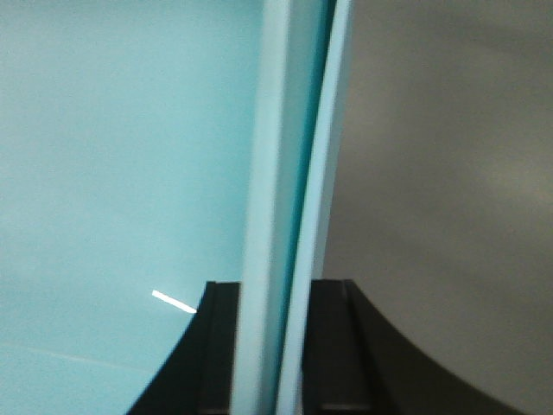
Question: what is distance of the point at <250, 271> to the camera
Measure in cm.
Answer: 9.1cm

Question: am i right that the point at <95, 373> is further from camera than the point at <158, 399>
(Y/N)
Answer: Y

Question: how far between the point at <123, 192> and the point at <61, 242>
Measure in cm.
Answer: 4.1cm

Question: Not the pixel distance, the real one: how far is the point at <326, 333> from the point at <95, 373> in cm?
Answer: 17.5cm

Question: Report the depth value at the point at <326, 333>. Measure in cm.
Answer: 9.1cm

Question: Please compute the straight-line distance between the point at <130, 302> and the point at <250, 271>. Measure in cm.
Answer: 14.7cm

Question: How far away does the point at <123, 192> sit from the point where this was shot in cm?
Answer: 21.1cm

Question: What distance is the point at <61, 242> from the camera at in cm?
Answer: 21.5cm

